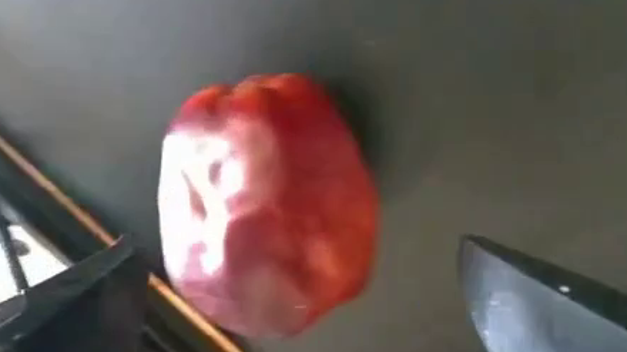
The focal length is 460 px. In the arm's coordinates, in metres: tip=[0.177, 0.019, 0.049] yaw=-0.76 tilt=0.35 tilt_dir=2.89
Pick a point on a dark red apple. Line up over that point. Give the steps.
Dark red apple: at (268, 204)
Spot straight below the gripper: (327, 202)
Gap right in the image: about -0.016 m
Gap up in the image: about 0.002 m
Image right, in the arm's axes = (cos(yaw), sin(yaw)) = (cos(-0.76), sin(-0.76)) = (0.725, -0.689)
Image up, in the arm's axes = (-sin(yaw), cos(yaw)) = (0.689, 0.725)
Move = gap right * image right + gap up * image up = -0.016 * (0.725, -0.689) + 0.002 * (0.689, 0.725) = (-0.010, 0.012) m
Goal = tip + move = (0.177, 0.019) + (-0.010, 0.012) = (0.167, 0.031) m
Length of the move = sqrt((-0.010)^2 + 0.012^2) = 0.016 m
Lined up before the move (within 0.02 m)? 0.016 < 0.02, so yes
